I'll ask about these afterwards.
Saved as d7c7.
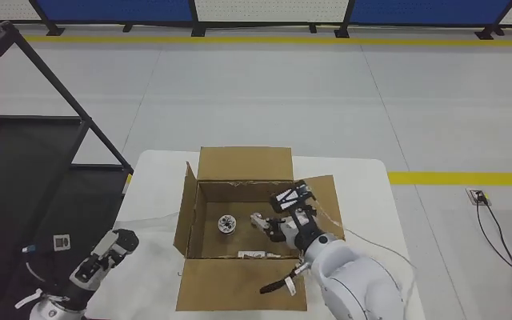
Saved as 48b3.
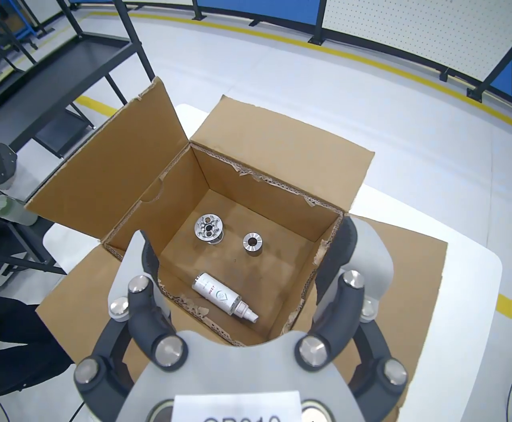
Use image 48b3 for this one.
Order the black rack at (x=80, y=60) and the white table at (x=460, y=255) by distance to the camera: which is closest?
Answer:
The white table.
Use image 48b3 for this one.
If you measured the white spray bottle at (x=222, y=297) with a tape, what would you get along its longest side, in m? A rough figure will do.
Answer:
0.13 m.
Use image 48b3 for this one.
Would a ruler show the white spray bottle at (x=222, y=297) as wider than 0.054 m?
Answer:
No.
